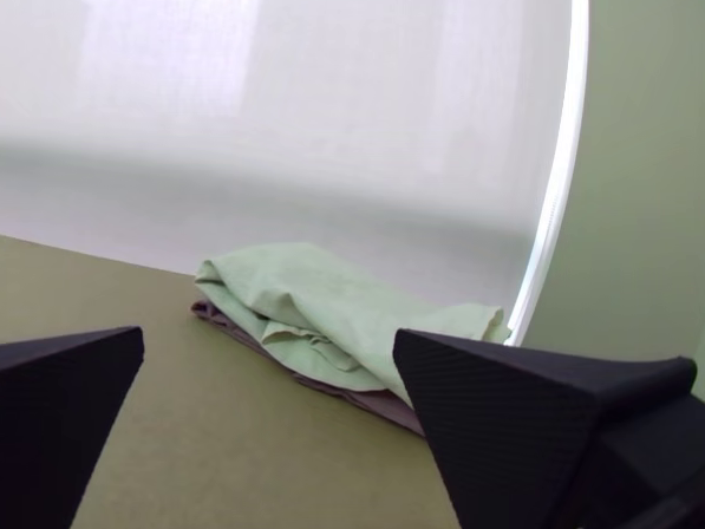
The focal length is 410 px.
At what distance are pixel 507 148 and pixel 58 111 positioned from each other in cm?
74.6

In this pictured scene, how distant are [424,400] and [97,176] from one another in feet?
2.002

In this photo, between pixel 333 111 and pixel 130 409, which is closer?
pixel 130 409

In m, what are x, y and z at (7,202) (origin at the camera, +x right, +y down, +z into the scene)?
(-0.569, -0.097, 0.491)

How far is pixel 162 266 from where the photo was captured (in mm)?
574

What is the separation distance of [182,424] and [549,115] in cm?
73.4

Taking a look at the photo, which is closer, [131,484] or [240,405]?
[131,484]

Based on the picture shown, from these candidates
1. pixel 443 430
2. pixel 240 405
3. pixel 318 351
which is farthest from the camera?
pixel 318 351

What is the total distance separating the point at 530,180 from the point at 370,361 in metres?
0.527

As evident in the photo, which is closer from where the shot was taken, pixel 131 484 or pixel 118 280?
pixel 131 484

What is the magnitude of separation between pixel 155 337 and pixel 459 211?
0.504 metres

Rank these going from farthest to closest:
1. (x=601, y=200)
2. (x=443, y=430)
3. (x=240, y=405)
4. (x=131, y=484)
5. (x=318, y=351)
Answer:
1. (x=601, y=200)
2. (x=318, y=351)
3. (x=240, y=405)
4. (x=131, y=484)
5. (x=443, y=430)

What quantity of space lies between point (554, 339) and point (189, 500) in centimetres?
79.8

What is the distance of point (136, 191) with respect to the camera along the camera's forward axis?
1.778ft

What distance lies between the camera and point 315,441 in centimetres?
28.7

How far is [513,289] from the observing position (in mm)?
730

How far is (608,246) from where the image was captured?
2.512ft

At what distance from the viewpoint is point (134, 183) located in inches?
21.15

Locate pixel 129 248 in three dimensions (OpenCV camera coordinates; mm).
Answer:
(-344, -22, 561)

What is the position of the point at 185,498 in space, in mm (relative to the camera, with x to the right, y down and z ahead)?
(-91, 143, 198)

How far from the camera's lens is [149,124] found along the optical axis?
520 millimetres

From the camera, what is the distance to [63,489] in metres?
0.056

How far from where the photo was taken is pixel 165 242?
1.876 ft
